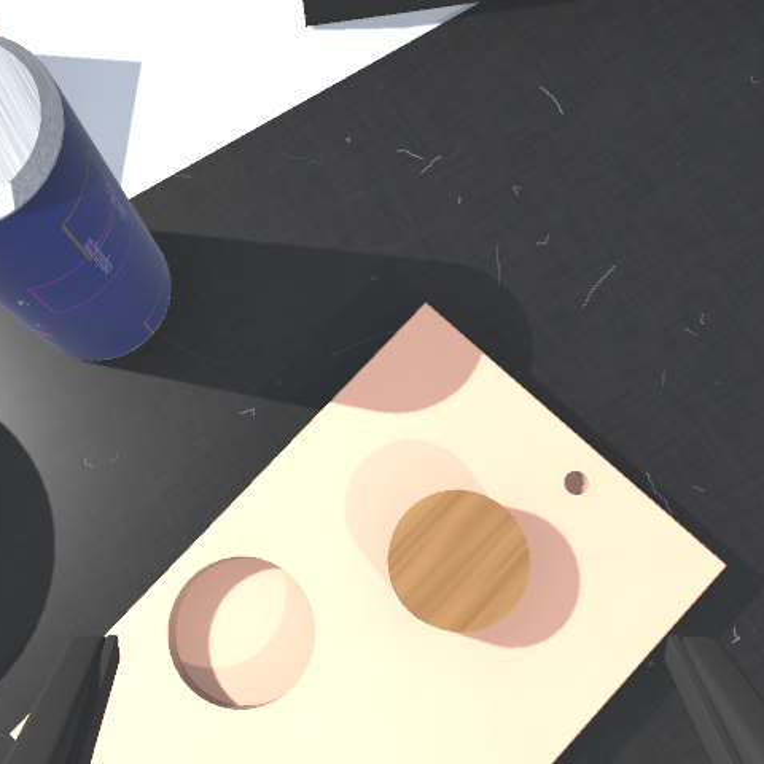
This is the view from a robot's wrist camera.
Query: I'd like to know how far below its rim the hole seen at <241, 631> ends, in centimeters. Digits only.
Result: 1.3
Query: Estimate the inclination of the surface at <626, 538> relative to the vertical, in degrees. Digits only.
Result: 90
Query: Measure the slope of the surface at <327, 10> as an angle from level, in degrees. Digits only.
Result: 90
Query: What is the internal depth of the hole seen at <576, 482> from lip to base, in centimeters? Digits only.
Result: 0.7
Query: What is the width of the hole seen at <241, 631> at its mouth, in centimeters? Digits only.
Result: 4.8
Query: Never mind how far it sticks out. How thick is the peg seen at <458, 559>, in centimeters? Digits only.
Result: 4.3
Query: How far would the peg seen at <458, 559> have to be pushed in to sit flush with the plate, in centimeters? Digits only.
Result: 1.8
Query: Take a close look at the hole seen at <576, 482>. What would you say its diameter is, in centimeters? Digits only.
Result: 0.8
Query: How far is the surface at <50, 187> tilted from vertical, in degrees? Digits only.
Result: 1
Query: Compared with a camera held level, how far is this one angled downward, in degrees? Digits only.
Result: 77
